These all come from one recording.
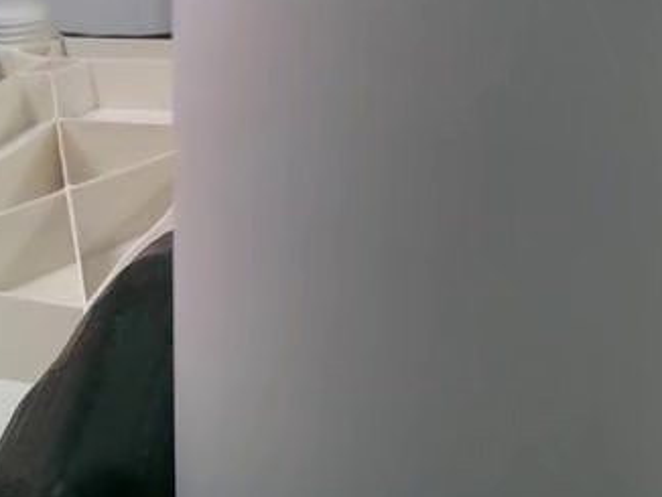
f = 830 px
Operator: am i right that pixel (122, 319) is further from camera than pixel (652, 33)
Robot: yep
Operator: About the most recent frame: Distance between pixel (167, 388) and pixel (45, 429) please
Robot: about 0.9 cm
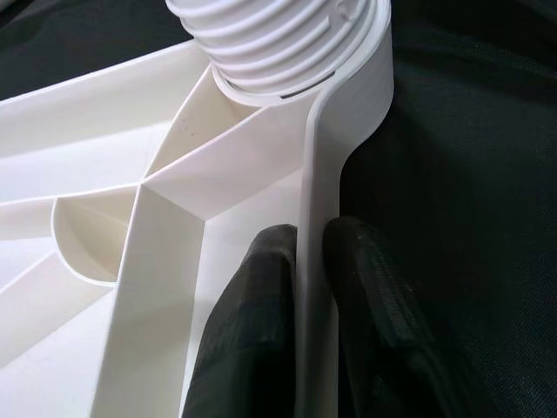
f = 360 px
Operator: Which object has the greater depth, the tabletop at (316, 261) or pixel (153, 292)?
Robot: pixel (153, 292)
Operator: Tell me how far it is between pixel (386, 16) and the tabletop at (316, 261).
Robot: about 7.3 cm
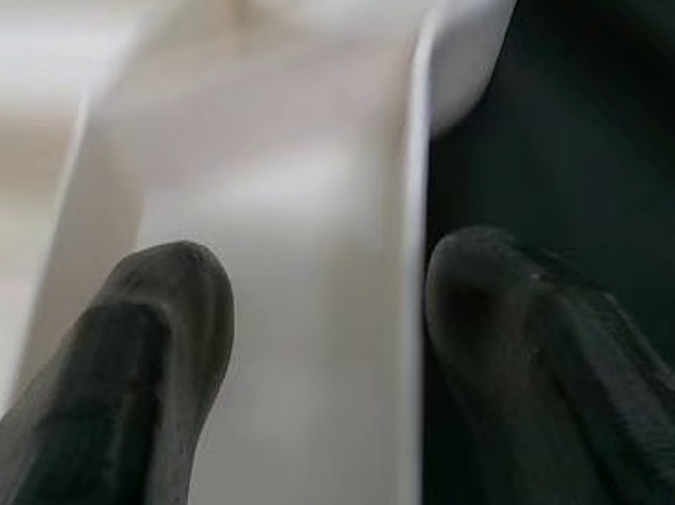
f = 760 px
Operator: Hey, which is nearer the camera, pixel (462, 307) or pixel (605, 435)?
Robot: pixel (605, 435)
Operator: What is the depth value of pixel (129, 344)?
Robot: about 6.8 cm
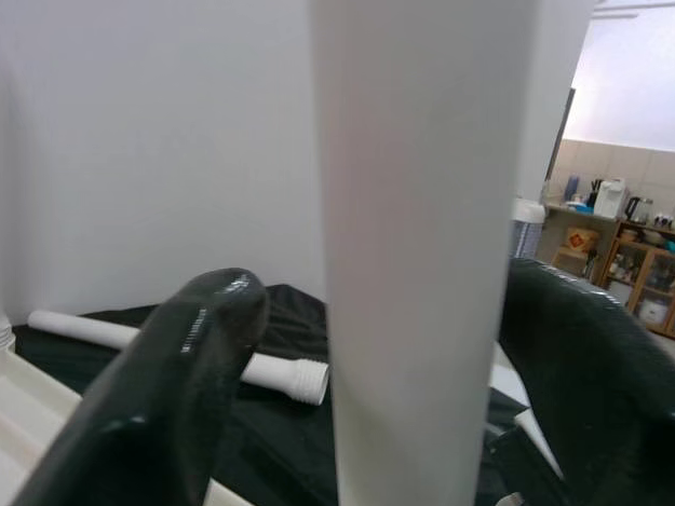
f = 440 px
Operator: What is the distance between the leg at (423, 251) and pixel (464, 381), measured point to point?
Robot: about 2.7 cm
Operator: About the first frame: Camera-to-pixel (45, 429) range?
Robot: about 6.1 cm
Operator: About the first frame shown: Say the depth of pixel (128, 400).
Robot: about 6.1 cm
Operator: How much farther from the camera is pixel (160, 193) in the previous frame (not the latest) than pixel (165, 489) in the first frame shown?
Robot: 9.1 cm
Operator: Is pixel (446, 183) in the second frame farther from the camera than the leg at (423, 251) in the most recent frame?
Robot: yep
